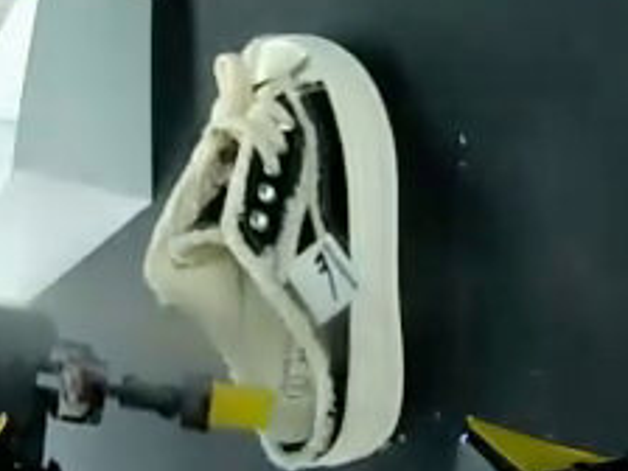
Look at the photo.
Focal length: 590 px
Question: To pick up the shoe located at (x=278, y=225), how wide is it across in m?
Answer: 0.138

